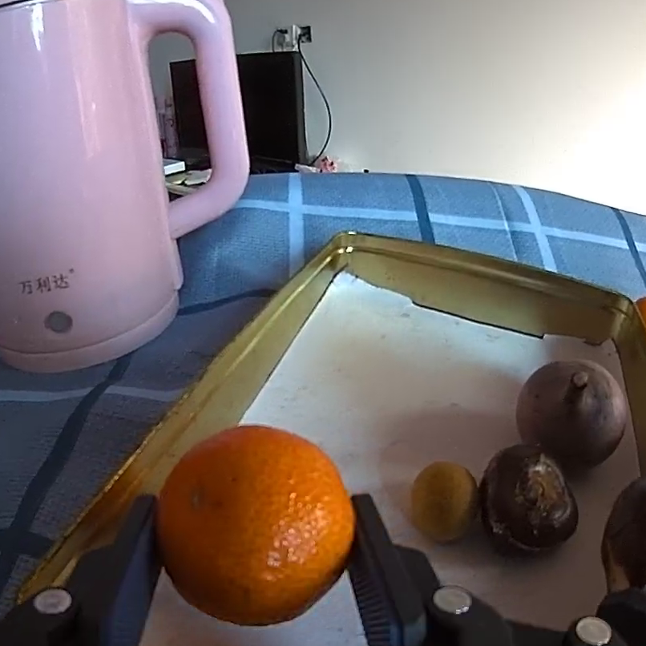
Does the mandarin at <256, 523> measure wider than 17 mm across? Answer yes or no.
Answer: yes
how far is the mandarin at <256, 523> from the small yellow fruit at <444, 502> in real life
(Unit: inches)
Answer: about 3.8 in
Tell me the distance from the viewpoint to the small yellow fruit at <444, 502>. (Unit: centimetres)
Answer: about 16.1 cm
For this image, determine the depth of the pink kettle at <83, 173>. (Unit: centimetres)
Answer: about 23.6 cm
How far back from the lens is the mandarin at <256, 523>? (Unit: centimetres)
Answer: about 9.2 cm
